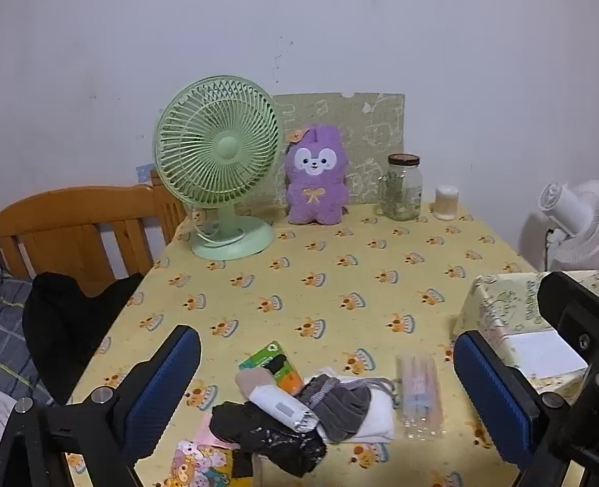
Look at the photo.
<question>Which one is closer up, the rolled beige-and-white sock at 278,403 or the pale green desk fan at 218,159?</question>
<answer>The rolled beige-and-white sock.</answer>
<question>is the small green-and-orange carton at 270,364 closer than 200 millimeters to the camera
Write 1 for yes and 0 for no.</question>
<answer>0</answer>
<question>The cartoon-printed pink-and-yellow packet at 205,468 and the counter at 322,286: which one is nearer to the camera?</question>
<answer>The cartoon-printed pink-and-yellow packet.</answer>
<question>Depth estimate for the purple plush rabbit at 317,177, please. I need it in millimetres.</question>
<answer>663 millimeters.</answer>
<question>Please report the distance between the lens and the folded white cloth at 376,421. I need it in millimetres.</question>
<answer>251 millimeters.</answer>
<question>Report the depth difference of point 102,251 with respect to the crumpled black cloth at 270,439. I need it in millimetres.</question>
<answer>604 millimeters.</answer>
